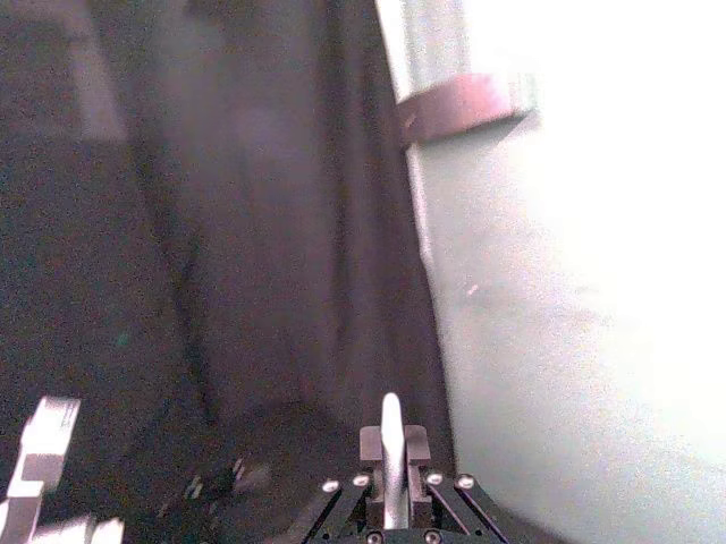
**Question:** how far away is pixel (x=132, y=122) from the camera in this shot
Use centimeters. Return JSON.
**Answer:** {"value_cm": 71.7}

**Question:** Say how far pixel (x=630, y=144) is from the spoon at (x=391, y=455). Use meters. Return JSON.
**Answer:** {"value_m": 0.622}

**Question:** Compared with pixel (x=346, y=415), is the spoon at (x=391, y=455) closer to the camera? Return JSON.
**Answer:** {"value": true}

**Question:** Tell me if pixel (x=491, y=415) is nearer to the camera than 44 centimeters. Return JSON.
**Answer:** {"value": false}

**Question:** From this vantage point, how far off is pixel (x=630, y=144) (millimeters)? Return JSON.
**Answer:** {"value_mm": 601}

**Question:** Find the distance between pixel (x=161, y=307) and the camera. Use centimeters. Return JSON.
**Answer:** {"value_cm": 77.2}

